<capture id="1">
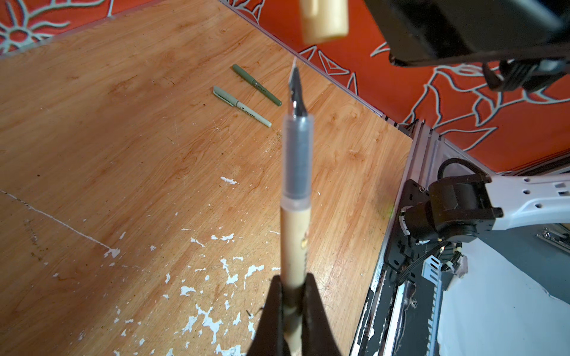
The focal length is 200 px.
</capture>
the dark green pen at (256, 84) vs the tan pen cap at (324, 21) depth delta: 402 mm.
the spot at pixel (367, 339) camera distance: 307 mm.
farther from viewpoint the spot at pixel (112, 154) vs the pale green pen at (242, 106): The pale green pen at (242, 106).
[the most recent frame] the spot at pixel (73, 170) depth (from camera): 293 mm.
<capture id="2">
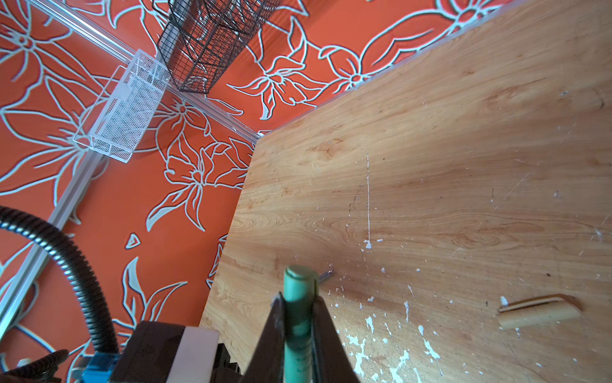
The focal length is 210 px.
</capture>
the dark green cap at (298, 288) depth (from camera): 85 mm.
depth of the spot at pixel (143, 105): 554 mm.
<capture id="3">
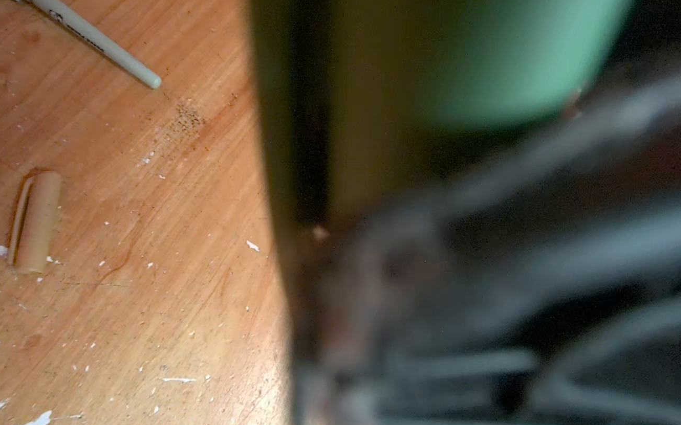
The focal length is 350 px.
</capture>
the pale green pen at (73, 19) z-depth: 257 mm.
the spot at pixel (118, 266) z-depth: 240 mm.
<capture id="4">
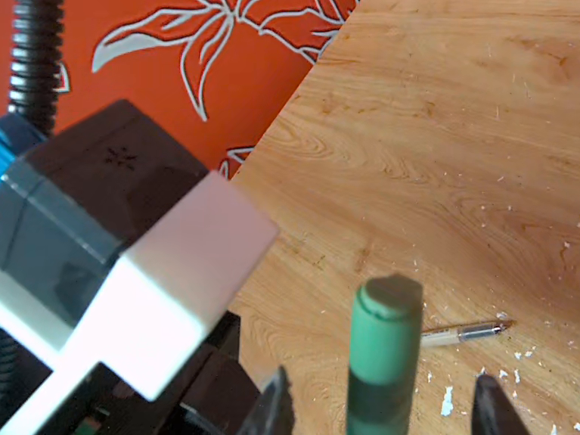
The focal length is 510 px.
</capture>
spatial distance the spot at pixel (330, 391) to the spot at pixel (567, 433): 211 mm.
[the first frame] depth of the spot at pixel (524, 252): 465 mm.
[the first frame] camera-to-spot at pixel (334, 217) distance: 374 mm.
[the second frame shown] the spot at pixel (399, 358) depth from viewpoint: 272 mm.
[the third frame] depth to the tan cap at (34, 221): 216 mm.
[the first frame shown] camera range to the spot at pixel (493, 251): 441 mm.
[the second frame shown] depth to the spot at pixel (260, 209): 672 mm.
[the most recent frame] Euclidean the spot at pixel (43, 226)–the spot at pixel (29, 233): 5 mm.
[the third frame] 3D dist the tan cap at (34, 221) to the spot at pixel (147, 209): 60 mm.
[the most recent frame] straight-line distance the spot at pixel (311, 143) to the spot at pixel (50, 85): 595 mm.
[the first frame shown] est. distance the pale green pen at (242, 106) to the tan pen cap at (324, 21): 391 mm.
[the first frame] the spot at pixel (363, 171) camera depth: 440 mm.
